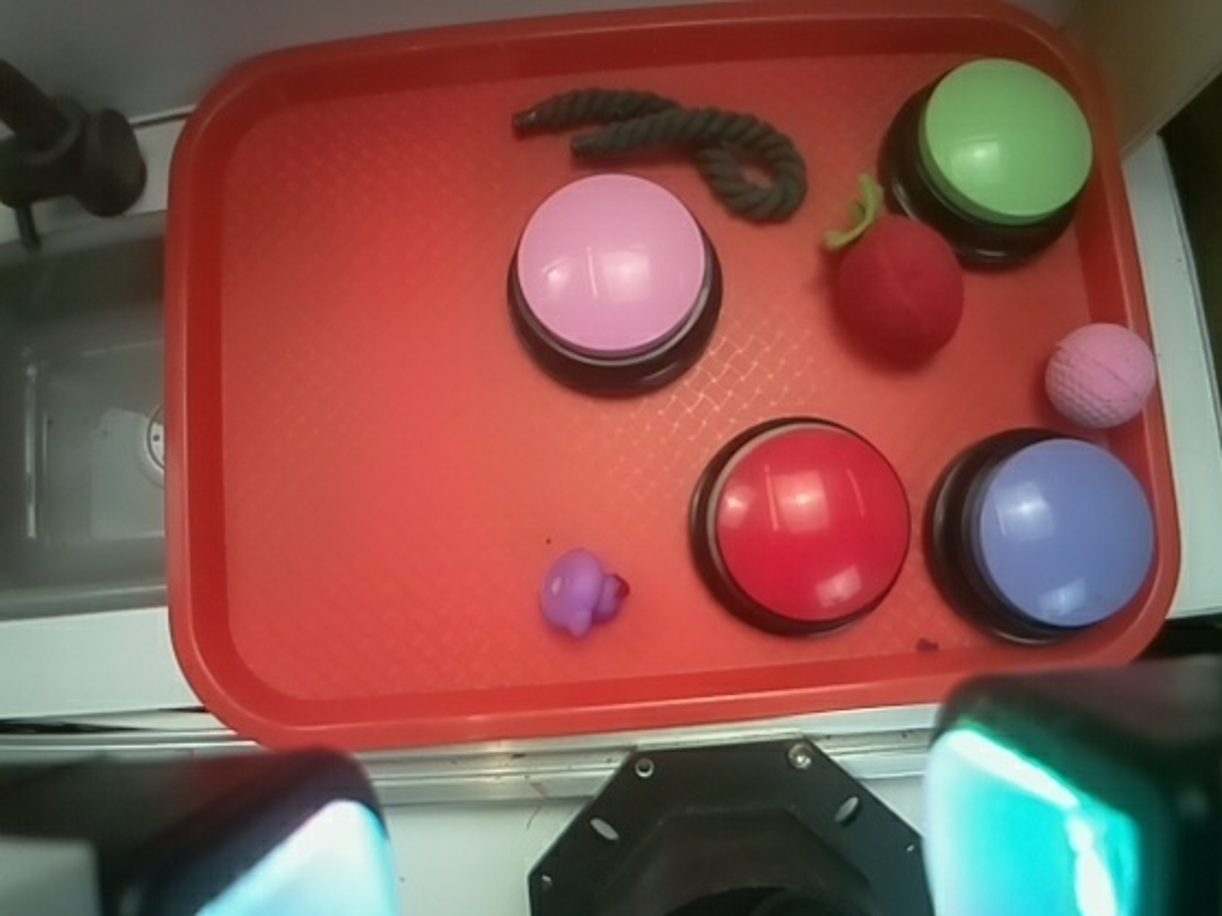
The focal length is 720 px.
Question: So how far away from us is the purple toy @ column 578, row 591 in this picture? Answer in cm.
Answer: about 26.7 centimetres

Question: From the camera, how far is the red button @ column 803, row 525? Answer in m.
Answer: about 0.264 metres

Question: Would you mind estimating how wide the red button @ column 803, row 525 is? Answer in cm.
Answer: about 7.8 centimetres

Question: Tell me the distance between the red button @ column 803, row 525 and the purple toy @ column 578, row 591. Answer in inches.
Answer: about 3.4 inches

